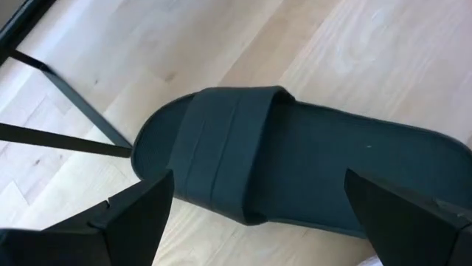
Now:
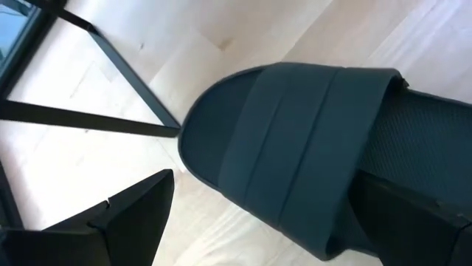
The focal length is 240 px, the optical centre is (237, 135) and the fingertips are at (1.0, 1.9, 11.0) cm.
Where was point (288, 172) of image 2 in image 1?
[214, 163]
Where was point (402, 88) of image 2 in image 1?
[290, 100]
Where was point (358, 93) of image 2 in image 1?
[255, 103]
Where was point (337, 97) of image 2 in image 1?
[243, 108]
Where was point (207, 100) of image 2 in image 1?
[155, 120]
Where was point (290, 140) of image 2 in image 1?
[214, 140]
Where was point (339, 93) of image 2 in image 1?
[244, 105]
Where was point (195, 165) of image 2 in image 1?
[145, 174]
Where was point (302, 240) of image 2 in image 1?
[228, 212]
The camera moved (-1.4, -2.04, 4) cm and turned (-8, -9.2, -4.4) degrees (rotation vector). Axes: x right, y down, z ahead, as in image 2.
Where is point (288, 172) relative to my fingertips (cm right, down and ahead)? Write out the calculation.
Match in image 1: (214, 163)
Lens distortion: small
Corrected for the turn = (214, 163) rotated by (8, 9.2, 4.4) degrees = (252, 129)
Parallax in y = 129 - 172 = -43 px
Pixels from centre = 129 - 135 = -6 px
Depth = (focal length · move down - pixels from centre · move ahead) / parallax = (240 · (-2.04) - (-6) · 4) / (-43) = (-489.6 - (-24)) / (-43) = -465.6 / (-43) = 10.8 cm
Right of the camera = (x - centre x) · depth / focal length = (288 - 237) · 10.8 / 240 = 2.3 cm
Down from the camera = (y - centre y) · depth / focal length = (172 - 135) · 10.8 / 240 = 1.7 cm
From the fingertips = (right, down, depth) - fingertips = (2.3, 1.7, 10.8) - (1.0, 1.9, 11.0) = (1.3, -0.2, -0.2) cm
Would closing now pinch that exact spot? yes
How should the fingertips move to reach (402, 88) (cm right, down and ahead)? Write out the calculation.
Match in image 1: (290, 100)
Lens distortion: small
Corrected for the turn = (290, 100) rotated by (8, 9.2, 4.4) degrees = (339, 68)
Parallax in x = 339 - 402 = -63 px
Pixels from centre = 339 - 237 = 102 px
Depth = (focal length · move right - pixels from centre · move ahead) / parallax = (240 · (-1.4) - 102 · 4) / (-63) = (-336 - 408) / (-63) = -744 / (-63) = 11.8 cm
Right of the camera = (x - centre x) · depth / focal length = (402 - 237) · 11.8 / 240 = 8.1 cm
Down from the camera = (y - centre y) · depth / focal length = (88 - 135) · 11.8 / 240 = -2.3 cm
From the fingertips = (right, down, depth) - fingertips = (8.1, -2.3, 11.8) - (1.0, 1.9, 11.0) = (7.1, -4.2, 0.8) cm
Would closing now pinch that exact spot? no
